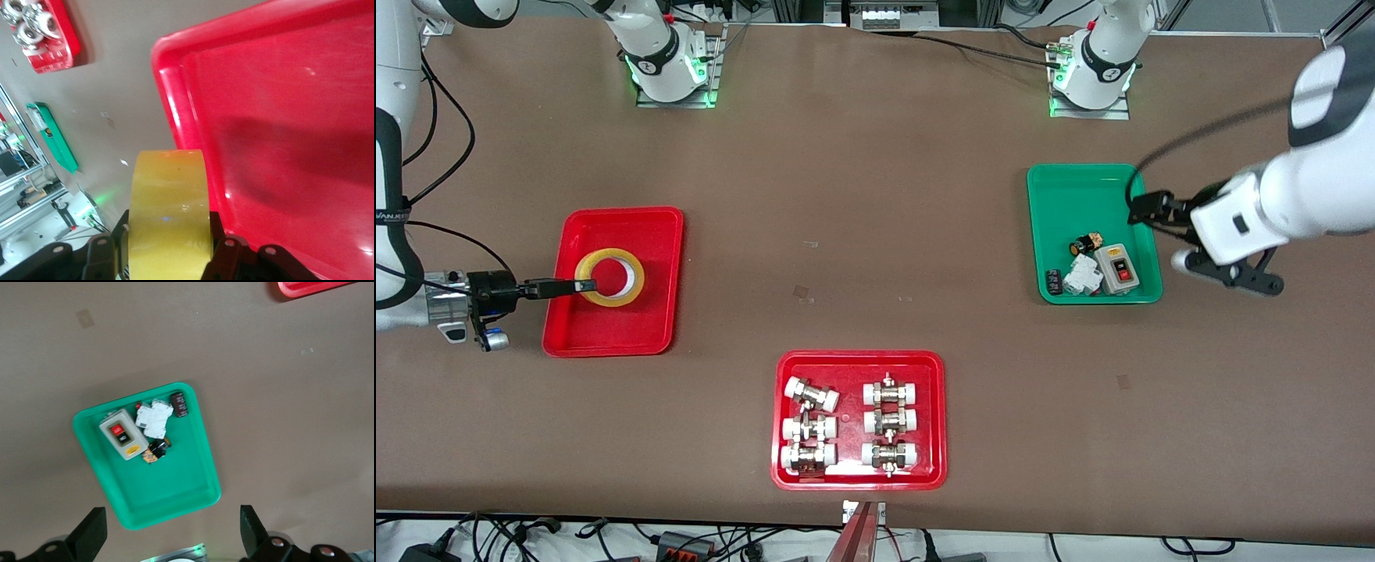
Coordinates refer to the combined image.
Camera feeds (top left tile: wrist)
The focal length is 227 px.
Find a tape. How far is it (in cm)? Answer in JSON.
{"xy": [169, 204], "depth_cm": 14.7}
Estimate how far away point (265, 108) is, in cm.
22.2
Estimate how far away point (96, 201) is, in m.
1.106
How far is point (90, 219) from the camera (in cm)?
118.3
